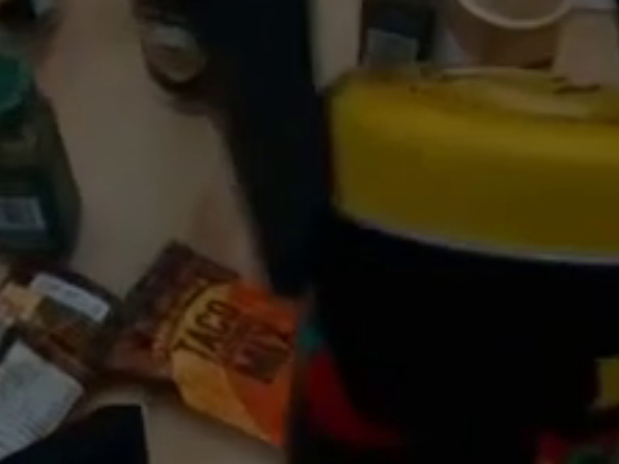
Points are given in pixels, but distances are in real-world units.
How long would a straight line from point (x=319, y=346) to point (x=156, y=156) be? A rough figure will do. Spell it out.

forty-two centimetres

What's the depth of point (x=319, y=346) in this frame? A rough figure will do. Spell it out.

eleven centimetres

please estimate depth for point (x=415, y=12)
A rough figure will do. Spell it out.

forty-eight centimetres

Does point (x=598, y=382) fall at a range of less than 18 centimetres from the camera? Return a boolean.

true

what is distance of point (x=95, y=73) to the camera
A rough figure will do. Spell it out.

fifty-six centimetres

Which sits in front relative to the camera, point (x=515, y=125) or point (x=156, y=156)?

point (x=515, y=125)

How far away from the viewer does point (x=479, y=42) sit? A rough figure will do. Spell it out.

forty-three centimetres

